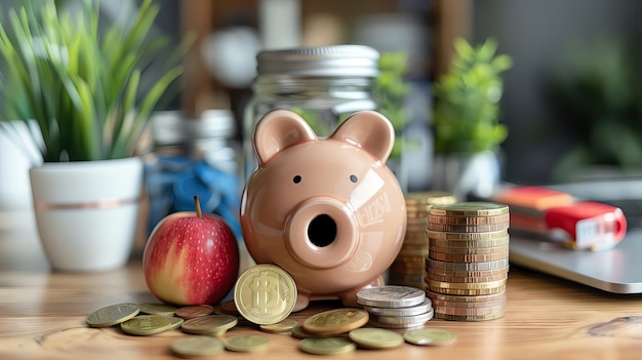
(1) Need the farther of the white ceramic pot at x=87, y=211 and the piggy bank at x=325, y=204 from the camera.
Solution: the white ceramic pot
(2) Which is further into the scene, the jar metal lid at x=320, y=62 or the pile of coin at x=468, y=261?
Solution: the jar metal lid
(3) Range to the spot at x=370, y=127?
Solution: about 27.8 inches
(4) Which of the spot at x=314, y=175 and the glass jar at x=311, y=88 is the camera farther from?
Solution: the glass jar at x=311, y=88
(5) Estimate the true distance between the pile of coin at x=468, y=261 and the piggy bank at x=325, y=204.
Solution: about 3.9 inches
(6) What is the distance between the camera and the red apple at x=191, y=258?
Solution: about 27.3 inches
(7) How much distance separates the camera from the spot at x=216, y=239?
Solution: about 27.8 inches
